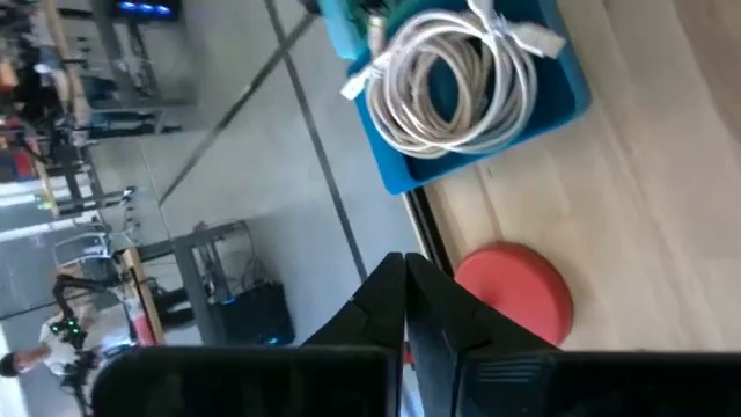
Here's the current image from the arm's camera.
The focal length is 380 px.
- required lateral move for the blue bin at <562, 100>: right
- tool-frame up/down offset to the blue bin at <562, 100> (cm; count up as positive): 3.3
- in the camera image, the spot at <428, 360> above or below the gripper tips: below
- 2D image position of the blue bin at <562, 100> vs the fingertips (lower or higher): higher
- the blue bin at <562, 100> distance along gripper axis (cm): 30.1
